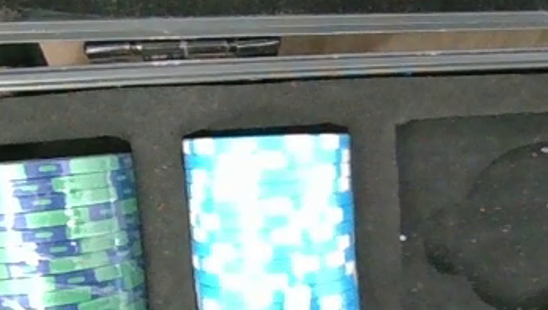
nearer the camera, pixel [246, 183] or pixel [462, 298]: pixel [246, 183]
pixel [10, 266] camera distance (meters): 0.144
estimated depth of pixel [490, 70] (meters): 0.170
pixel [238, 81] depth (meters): 0.165
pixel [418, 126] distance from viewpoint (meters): 0.178
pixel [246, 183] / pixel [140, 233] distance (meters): 0.031
